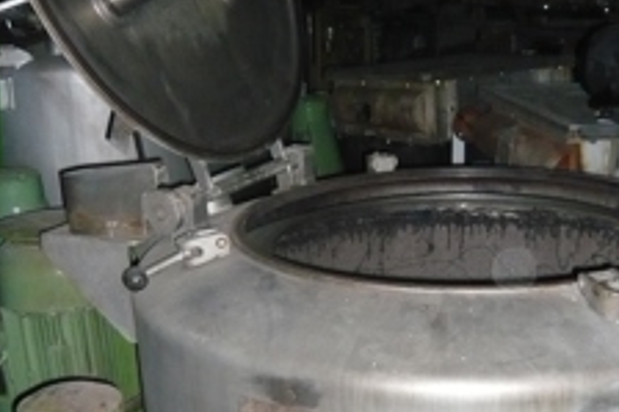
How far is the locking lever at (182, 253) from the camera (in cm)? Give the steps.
Edge pixels: (122, 278), (227, 235)
True span ≈ 19.8 cm
Span in pixels = √((227 - 122)² + (278 - 235)²) = 113 px
Focal length ≈ 950 px
Depth = focal length · true span / span in pixels = 950 · 19.8 / 113 = 166.5 cm
